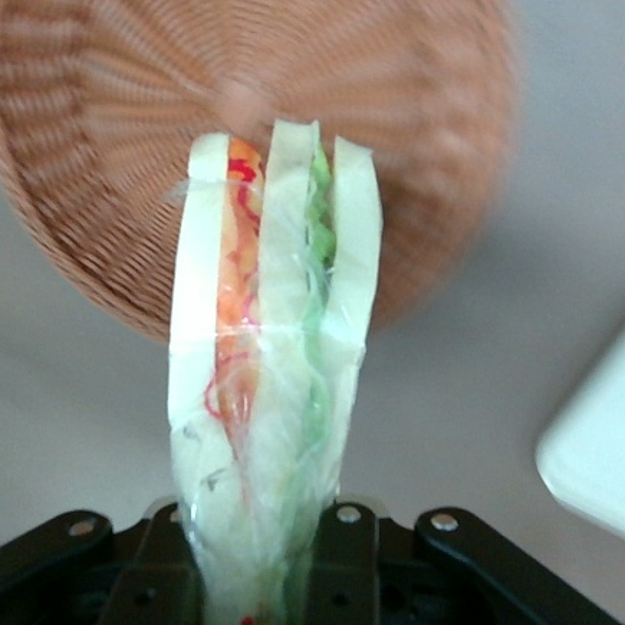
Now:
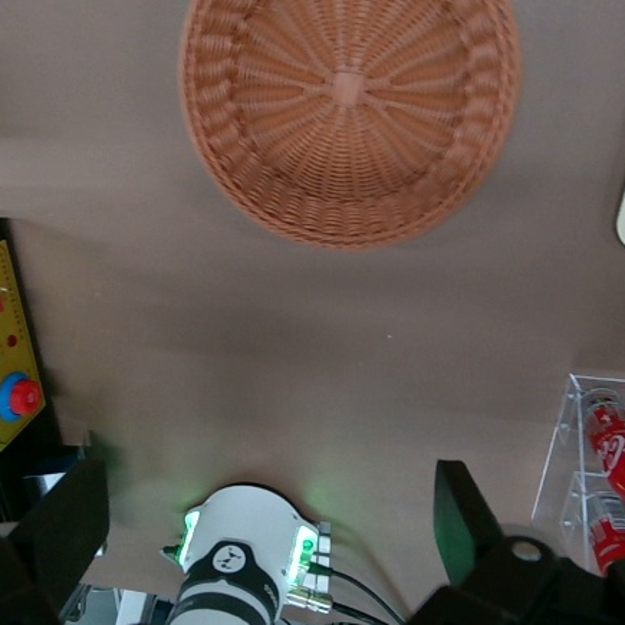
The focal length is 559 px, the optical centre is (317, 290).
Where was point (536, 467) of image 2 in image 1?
out of view
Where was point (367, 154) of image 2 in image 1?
hidden
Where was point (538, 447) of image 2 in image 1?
out of view
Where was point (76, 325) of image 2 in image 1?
out of view
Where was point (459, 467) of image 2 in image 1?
on the gripper
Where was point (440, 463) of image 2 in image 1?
on the gripper
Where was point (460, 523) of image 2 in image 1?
on the gripper
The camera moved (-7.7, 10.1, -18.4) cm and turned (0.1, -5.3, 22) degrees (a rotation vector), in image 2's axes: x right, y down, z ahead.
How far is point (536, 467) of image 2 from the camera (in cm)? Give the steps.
Same point in image 1: out of view, so can't triangulate
Depth by eye ≈ 67.9 cm
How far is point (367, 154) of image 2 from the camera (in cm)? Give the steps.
Same point in image 1: hidden, so can't triangulate
Depth by eye ≈ 54.2 cm
